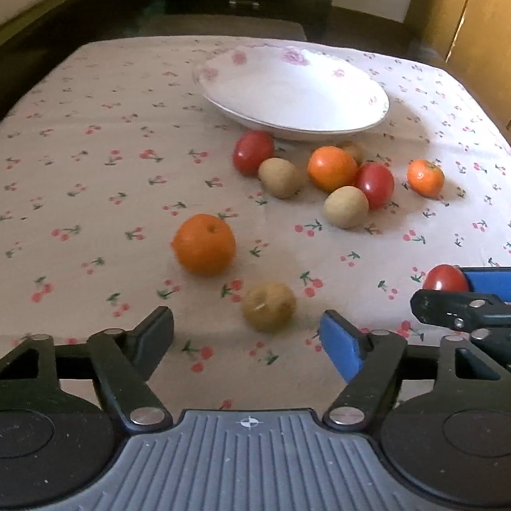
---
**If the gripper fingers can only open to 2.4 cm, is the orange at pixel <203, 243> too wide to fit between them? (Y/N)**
Y.

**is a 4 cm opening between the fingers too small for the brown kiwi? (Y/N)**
N.

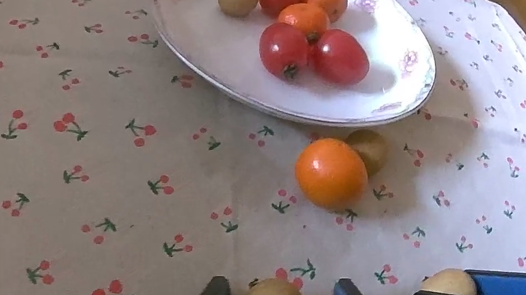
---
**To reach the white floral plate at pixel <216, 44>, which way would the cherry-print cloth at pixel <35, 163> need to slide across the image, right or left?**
right

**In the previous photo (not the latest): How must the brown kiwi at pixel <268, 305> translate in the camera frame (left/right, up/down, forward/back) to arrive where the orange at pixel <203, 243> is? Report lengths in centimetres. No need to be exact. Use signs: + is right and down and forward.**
[-3, -3, 1]

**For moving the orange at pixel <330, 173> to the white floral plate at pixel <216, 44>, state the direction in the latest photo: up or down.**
up

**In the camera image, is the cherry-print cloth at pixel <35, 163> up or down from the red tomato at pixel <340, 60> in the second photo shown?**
down

